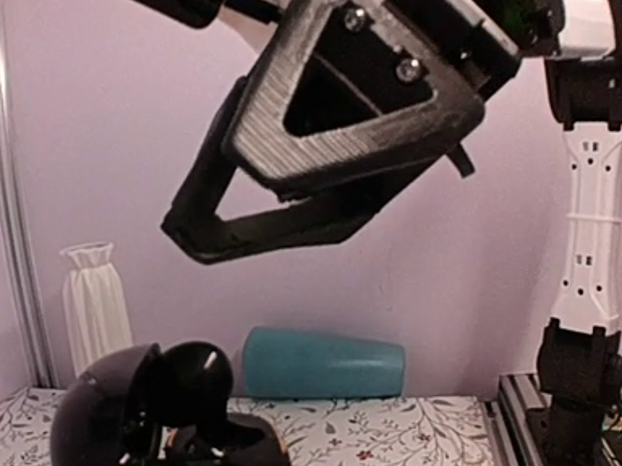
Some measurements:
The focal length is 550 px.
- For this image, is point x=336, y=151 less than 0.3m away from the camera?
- Yes
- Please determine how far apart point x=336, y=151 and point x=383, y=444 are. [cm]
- About 53.2cm
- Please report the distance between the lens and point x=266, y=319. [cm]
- About 78.3cm
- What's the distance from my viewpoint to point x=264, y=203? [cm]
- About 76.4cm
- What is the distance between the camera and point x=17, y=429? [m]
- About 0.651m
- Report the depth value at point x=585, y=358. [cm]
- About 46.7cm
